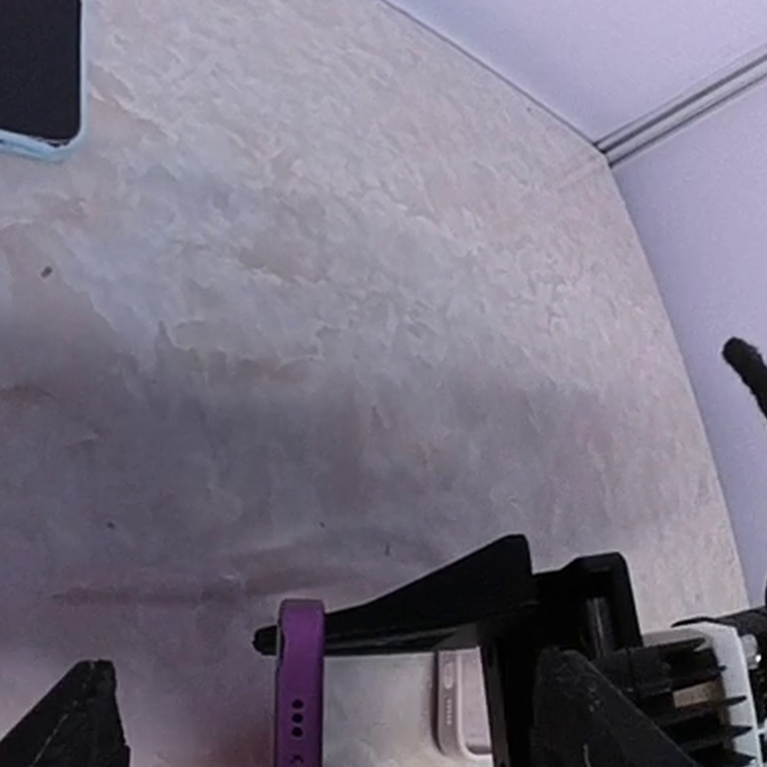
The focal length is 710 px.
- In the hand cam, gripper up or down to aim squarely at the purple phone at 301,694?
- down
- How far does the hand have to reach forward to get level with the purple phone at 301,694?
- 0.041 m
